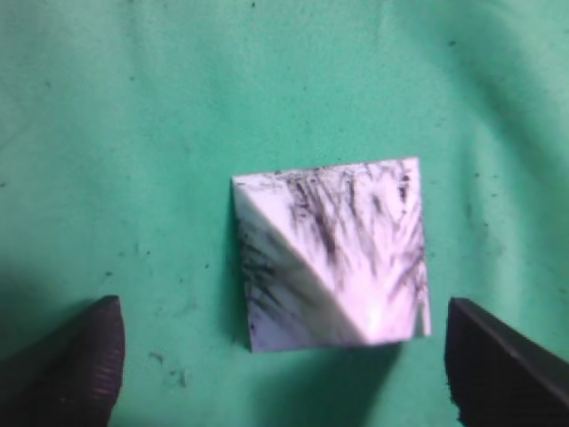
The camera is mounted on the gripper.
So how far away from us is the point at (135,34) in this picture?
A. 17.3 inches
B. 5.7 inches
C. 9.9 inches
B
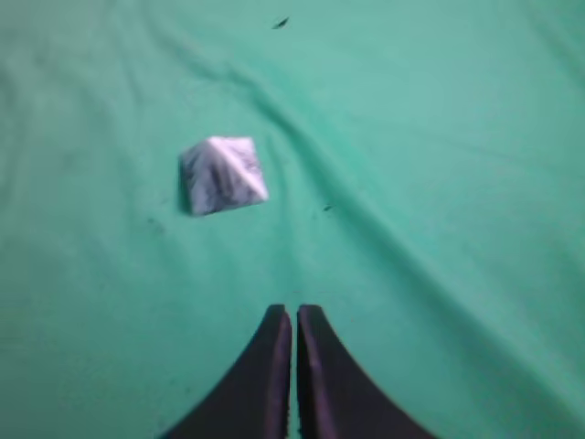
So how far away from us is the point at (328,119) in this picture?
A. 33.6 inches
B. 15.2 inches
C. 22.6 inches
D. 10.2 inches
B
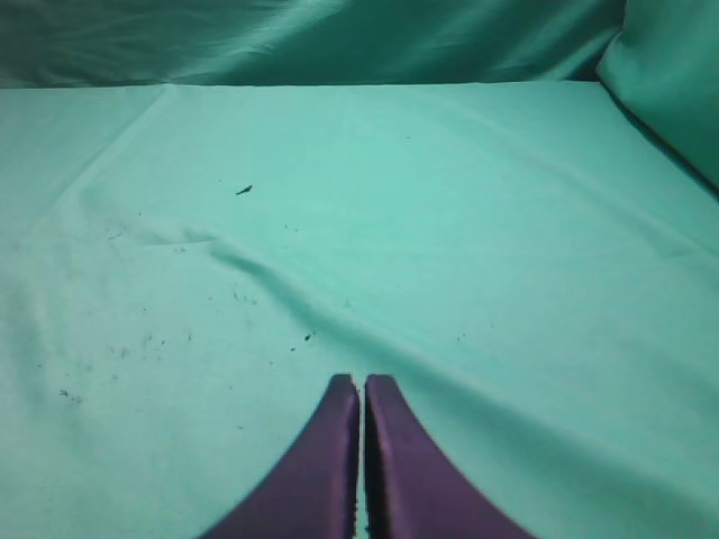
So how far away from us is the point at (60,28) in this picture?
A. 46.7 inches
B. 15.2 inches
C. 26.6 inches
C
